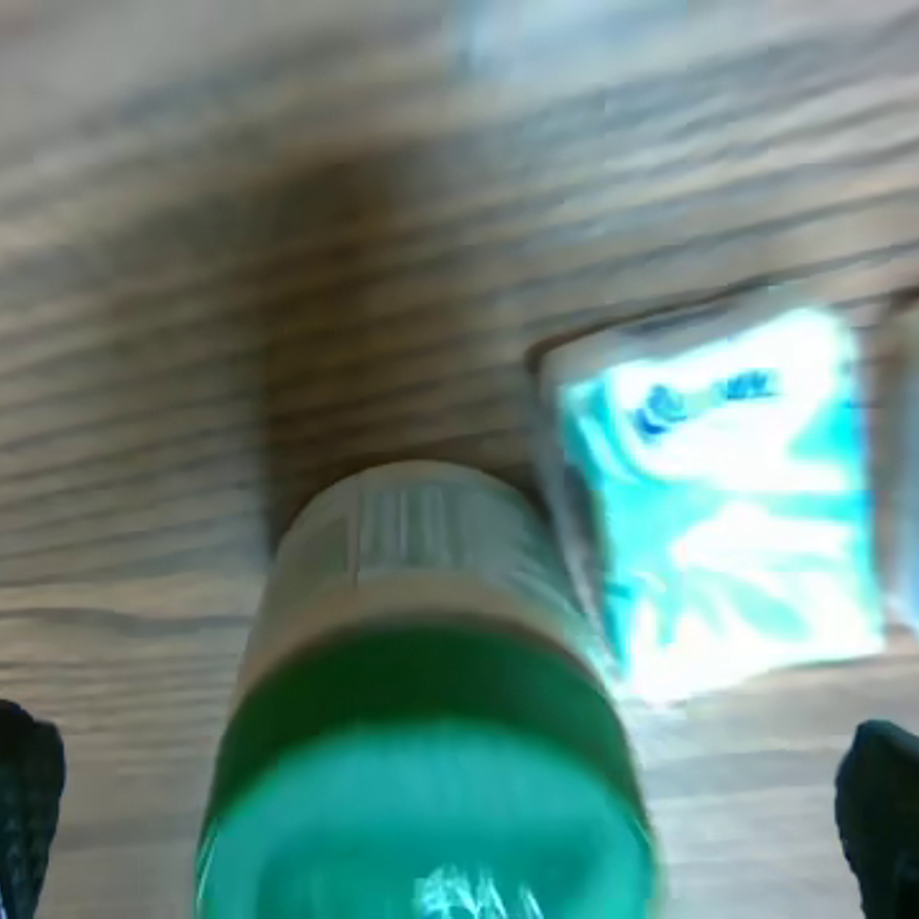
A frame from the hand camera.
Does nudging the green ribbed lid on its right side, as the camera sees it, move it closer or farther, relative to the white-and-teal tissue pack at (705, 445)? farther
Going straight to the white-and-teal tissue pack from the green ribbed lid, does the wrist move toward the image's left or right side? right
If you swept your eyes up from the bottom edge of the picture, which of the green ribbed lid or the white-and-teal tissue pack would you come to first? the green ribbed lid
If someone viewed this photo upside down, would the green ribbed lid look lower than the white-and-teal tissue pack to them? no
